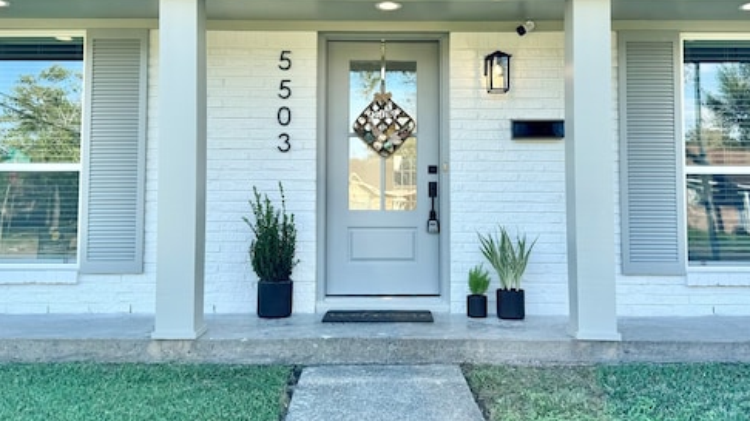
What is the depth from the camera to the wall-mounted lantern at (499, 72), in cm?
454.3
